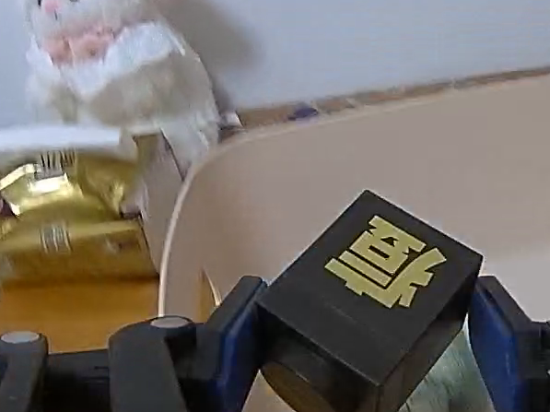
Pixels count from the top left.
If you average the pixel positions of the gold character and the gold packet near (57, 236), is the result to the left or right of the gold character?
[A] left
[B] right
[A] left
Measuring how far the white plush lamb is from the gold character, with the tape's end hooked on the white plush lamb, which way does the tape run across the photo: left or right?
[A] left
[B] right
[B] right
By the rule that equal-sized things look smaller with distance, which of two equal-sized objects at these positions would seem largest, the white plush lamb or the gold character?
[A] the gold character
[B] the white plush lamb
[A] the gold character
